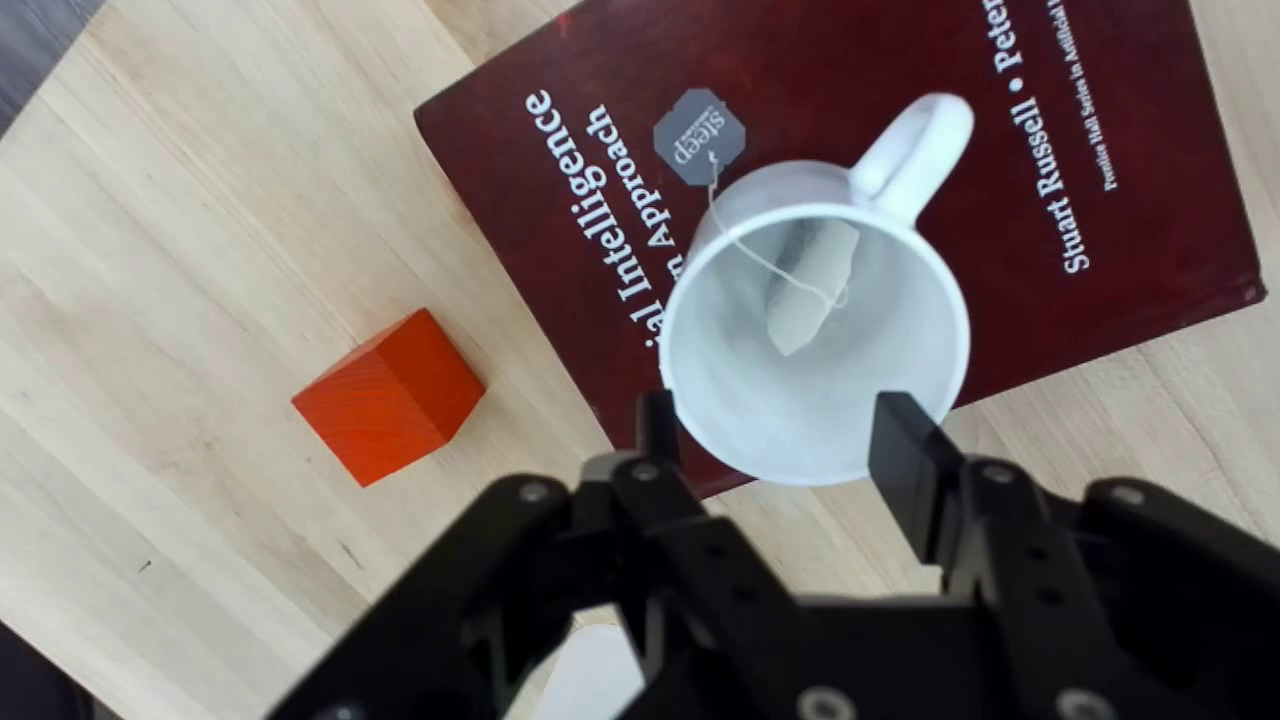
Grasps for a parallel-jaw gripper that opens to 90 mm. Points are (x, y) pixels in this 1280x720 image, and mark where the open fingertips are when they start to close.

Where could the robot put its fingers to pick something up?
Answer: [[340, 330], [462, 438]]

